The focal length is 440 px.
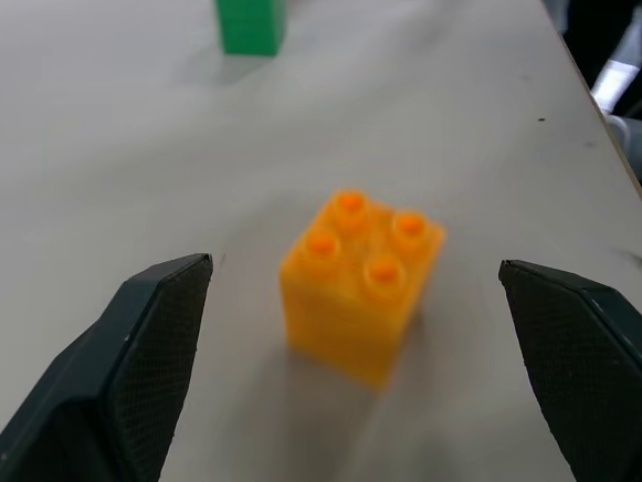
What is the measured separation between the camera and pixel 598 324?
0.223 ft

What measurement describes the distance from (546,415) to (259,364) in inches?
3.14

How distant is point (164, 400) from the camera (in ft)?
0.24

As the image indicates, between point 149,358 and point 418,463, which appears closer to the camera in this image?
point 149,358

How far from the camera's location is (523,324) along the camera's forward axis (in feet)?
0.30

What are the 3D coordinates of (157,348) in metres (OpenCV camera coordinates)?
(-0.026, 0.017, 0.070)

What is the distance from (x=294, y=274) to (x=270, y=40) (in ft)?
0.62

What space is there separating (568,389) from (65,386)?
3.11 inches

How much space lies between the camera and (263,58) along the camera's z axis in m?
0.26

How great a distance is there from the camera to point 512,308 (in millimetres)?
100

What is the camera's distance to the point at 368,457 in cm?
11.6

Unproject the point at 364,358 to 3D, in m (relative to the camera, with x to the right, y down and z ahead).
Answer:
(0.012, 0.032, 0.119)

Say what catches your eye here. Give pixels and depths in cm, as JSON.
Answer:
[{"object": "orange-yellow cube", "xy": [357, 281], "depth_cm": 11.0}]

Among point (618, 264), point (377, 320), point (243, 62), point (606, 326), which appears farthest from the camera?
point (243, 62)

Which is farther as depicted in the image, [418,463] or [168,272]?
[418,463]

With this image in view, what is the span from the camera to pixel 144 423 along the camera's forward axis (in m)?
0.07

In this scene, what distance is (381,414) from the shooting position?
0.406ft
